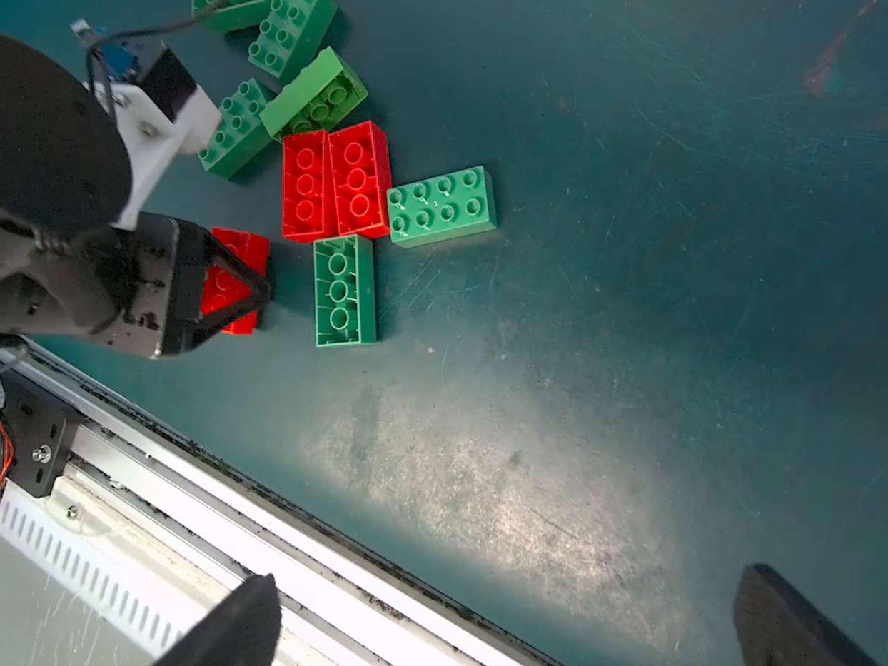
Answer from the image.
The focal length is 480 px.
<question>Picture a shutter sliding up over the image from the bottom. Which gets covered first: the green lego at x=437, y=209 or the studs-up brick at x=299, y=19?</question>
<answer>The green lego</answer>
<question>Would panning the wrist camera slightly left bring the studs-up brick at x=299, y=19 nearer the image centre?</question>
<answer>Yes</answer>
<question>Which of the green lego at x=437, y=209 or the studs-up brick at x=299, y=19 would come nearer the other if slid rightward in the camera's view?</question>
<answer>The studs-up brick</answer>
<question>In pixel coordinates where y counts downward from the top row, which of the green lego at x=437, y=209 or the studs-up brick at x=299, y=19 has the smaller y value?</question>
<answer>The studs-up brick</answer>
